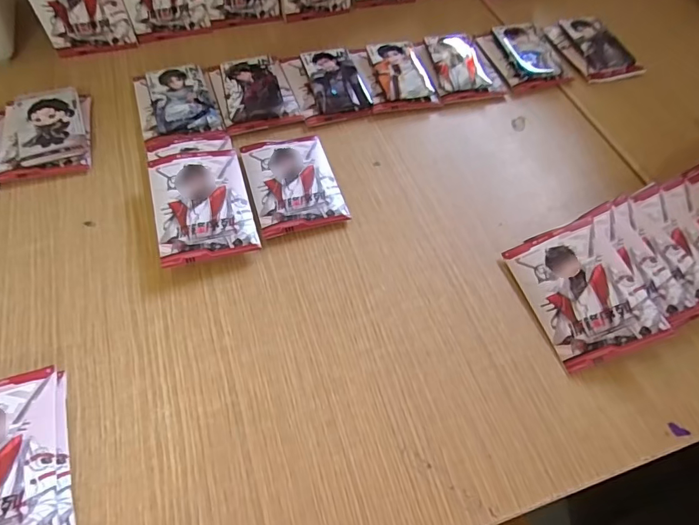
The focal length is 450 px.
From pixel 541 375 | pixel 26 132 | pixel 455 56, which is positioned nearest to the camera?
pixel 541 375

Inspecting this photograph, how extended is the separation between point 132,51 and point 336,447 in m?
0.467

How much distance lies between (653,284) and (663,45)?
1.325 ft

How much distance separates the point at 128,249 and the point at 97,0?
27.7cm

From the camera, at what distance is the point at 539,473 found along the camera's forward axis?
0.919 feet

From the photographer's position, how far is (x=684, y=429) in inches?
11.71

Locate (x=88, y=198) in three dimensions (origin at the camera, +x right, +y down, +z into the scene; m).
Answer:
(-0.220, -0.054, 0.382)

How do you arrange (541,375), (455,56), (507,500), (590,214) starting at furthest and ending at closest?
(455,56), (590,214), (541,375), (507,500)

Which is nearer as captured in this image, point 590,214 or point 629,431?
point 629,431

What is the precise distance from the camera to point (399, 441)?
28.6 centimetres

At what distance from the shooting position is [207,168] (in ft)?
1.226

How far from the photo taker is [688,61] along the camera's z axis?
21.06 inches

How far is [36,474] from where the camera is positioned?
25.2cm

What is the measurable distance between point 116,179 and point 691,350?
47.7cm

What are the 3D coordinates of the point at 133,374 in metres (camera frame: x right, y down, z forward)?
(-0.144, 0.075, 0.302)

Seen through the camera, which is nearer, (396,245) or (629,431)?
(629,431)

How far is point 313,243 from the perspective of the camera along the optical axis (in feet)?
1.201

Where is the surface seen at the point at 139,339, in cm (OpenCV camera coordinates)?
(-14.7, 5.4, 31.6)

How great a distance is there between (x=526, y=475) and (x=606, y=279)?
5.86 inches

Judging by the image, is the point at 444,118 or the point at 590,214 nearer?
the point at 590,214

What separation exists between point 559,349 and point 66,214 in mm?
398

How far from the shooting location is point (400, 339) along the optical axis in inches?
12.71

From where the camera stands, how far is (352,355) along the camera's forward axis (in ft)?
1.034
